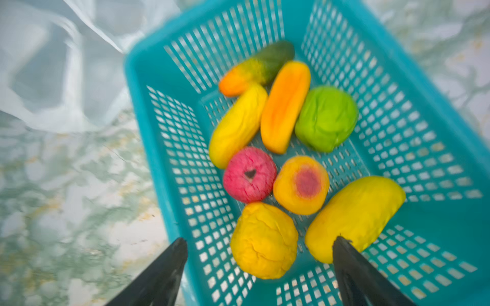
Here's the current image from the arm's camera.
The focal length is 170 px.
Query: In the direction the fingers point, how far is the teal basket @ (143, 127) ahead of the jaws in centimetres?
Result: Estimated 10.7cm.
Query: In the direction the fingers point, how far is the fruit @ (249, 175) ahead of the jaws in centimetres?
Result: Estimated 10.0cm.
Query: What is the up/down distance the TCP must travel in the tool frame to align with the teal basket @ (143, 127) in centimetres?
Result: I'd say 2.6cm up.
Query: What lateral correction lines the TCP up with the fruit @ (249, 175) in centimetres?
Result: Probably 0.8cm to the left.
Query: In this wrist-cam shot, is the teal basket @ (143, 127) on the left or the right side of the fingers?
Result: Pretty sure it's left.
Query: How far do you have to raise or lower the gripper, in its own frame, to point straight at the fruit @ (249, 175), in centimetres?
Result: The gripper should go 2.6cm down.
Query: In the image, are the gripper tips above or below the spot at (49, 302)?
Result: In the image, the gripper tips are above the spot at (49, 302).
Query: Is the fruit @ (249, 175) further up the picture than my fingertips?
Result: Yes.
